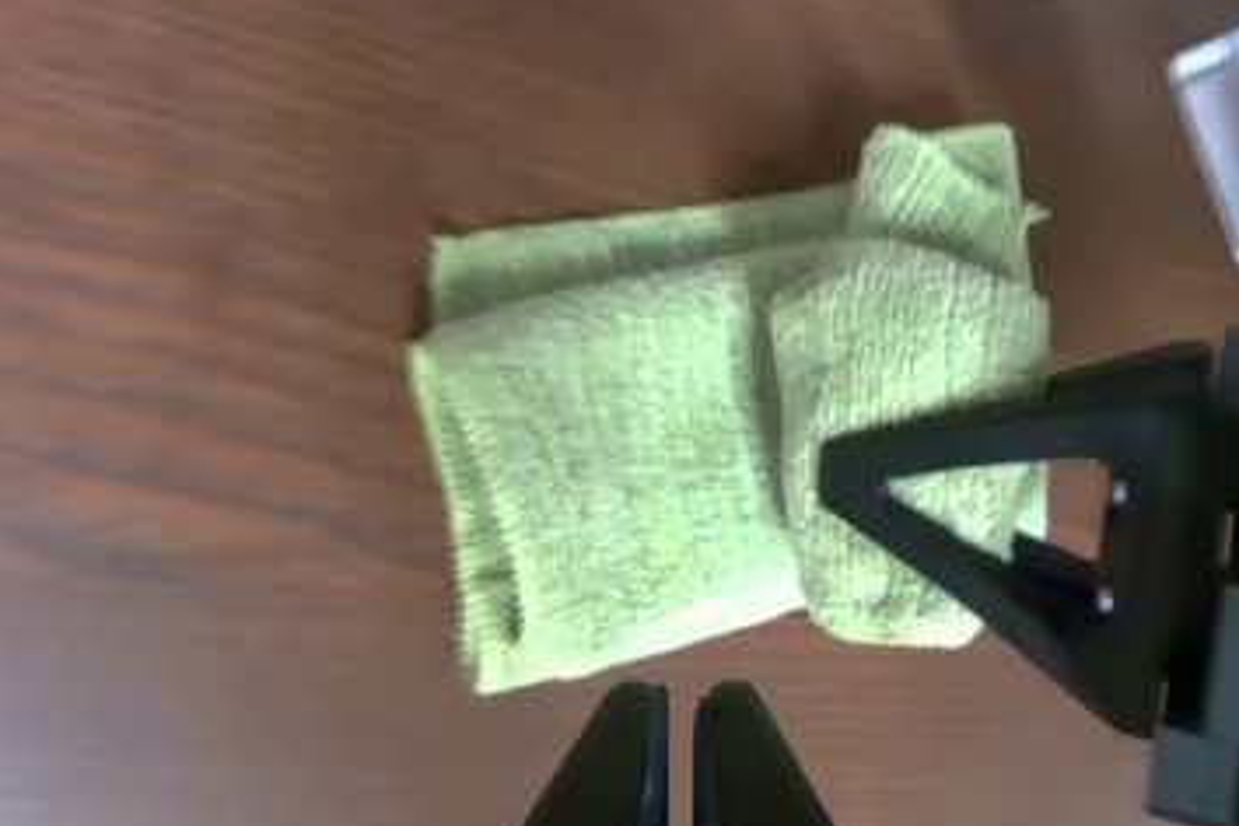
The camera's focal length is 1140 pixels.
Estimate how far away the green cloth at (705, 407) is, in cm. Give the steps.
Real size ~ 14.0 cm
Endpoints: (427, 435), (1039, 374)
Apparent size = sqrt((1039 - 427)**2 + (435 - 374)**2) = 615 px
Distance = focal length * real size / apparent size = 1140 * 14.0 / 615 = 26.0 cm
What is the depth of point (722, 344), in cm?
28.3
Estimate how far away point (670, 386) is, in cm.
27.9
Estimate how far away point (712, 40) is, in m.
0.323
